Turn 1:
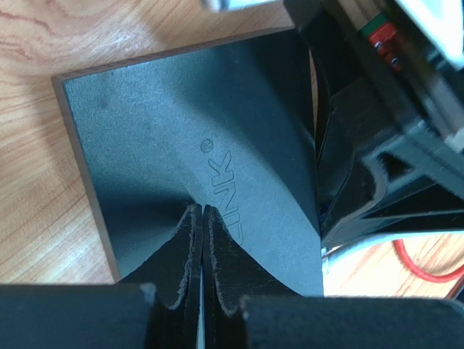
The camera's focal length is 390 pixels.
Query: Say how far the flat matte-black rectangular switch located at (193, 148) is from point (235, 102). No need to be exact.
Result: 24 millimetres
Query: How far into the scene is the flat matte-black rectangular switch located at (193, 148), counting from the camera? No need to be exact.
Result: 146 millimetres
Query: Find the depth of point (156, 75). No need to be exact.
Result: 130 millimetres
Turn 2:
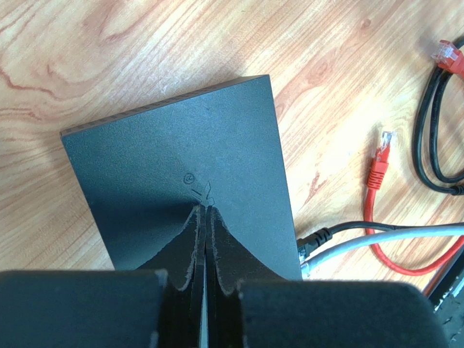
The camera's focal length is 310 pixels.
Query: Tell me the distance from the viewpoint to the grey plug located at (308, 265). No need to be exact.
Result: 212 millimetres
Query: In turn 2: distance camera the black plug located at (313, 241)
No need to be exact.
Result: 210 millimetres
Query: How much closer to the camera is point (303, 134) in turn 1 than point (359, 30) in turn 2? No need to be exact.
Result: 38 millimetres
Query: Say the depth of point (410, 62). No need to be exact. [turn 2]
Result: 243 millimetres
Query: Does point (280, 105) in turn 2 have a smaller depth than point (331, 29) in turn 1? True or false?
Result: False
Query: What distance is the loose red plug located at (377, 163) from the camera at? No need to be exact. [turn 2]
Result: 234 millimetres
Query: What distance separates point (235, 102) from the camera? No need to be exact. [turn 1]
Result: 150 millimetres
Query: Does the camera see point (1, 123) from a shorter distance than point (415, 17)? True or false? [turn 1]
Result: False
